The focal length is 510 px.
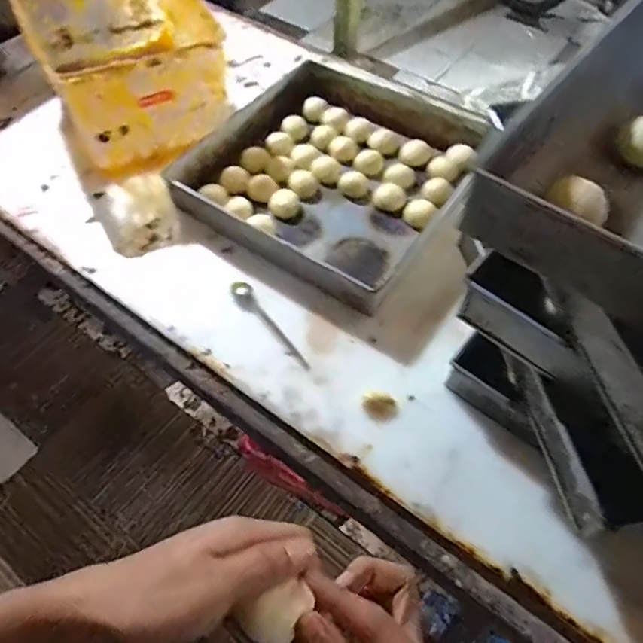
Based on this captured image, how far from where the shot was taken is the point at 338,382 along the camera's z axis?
681 mm

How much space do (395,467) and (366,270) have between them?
31.8 cm

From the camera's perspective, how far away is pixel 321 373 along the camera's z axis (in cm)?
69.2

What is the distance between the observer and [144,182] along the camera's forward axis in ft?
2.97

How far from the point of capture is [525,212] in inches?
17.23

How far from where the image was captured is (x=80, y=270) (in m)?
0.79

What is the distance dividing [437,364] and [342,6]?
2.09m

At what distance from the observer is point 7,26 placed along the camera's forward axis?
40.14 inches

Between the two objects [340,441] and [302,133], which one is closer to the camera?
[340,441]

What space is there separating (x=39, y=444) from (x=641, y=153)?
5.653ft

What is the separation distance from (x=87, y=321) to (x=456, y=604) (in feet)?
3.76

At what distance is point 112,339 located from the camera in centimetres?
137.0

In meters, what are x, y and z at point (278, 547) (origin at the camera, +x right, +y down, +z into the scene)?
(-0.026, 0.136, 0.307)

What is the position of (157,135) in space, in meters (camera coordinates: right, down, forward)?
(-0.278, -0.315, 0.864)

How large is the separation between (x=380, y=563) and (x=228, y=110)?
0.79 meters

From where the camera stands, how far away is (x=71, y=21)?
0.98 m

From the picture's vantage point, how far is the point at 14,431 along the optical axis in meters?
1.65

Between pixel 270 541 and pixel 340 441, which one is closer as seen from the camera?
pixel 270 541

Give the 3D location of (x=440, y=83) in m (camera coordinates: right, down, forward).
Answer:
(0.604, -1.214, 2.592)

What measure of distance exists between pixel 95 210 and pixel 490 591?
79.3 centimetres

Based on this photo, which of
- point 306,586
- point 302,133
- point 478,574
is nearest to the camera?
point 306,586

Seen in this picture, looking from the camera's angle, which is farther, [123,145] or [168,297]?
[123,145]

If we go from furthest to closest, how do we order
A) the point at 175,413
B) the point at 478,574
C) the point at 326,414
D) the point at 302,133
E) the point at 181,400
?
the point at 175,413 > the point at 181,400 > the point at 302,133 > the point at 326,414 > the point at 478,574
